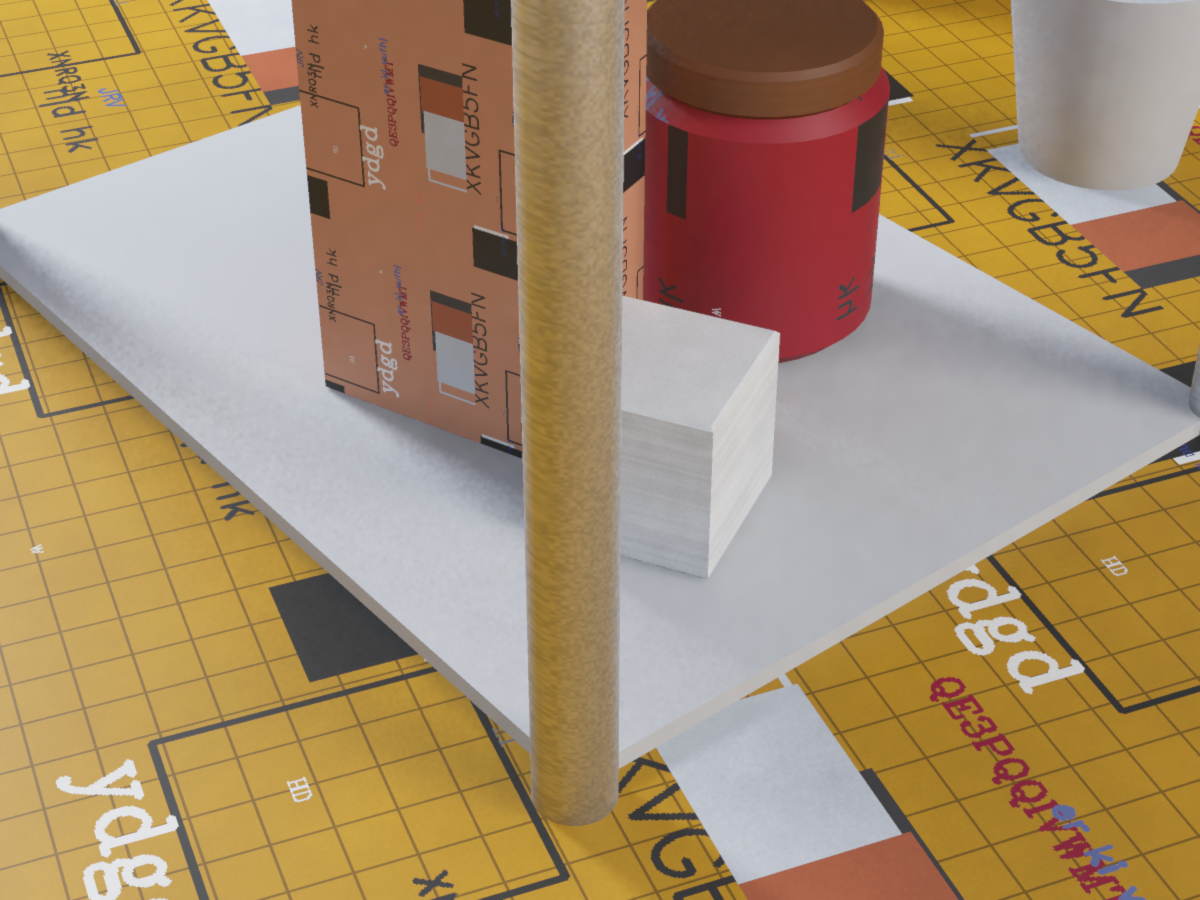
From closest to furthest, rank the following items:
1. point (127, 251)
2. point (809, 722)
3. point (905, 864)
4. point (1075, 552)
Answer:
point (905, 864)
point (809, 722)
point (1075, 552)
point (127, 251)

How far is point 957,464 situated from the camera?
645mm

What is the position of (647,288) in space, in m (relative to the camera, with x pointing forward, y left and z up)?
(0.686, -0.015, 0.050)

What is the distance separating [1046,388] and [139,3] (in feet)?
1.429

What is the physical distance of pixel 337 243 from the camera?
0.640 metres

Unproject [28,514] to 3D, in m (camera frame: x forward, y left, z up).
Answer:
(0.635, 0.165, -0.019)

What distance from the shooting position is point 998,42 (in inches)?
34.74

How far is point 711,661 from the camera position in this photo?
576mm

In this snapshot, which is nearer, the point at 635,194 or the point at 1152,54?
the point at 635,194

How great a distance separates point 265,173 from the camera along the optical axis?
785 mm

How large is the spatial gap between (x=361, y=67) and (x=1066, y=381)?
0.238m

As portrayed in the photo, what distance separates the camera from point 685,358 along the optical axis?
1.962ft

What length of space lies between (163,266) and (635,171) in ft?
0.582

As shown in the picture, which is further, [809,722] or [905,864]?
[809,722]

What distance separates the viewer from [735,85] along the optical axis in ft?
2.061

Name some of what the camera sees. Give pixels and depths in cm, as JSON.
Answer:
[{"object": "block", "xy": [692, 432], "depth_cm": 57.5}]

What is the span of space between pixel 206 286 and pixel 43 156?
0.123 metres

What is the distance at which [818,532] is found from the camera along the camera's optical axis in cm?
61.9
